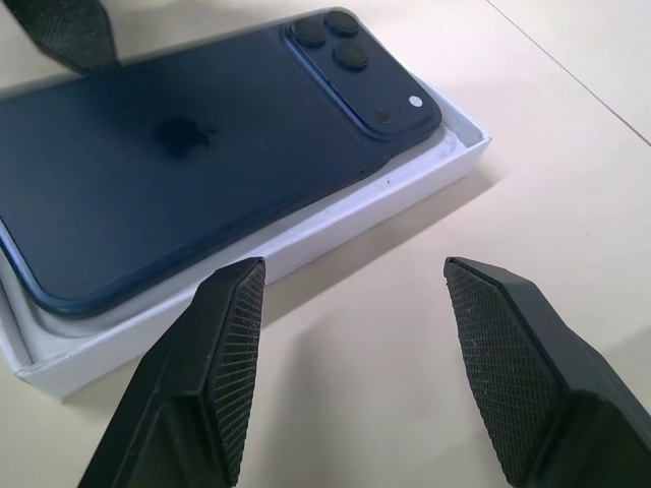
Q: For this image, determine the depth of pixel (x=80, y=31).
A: 13.6 centimetres
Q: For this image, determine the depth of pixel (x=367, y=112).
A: 16.3 centimetres
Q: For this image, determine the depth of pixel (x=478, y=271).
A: 8.5 centimetres
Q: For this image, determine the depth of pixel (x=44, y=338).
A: 10.7 centimetres
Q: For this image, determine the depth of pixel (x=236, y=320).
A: 7.2 centimetres
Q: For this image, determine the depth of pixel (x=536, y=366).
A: 6.2 centimetres
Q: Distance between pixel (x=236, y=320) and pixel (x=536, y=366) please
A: 5.0 centimetres
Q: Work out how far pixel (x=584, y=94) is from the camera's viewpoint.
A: 25.6 centimetres
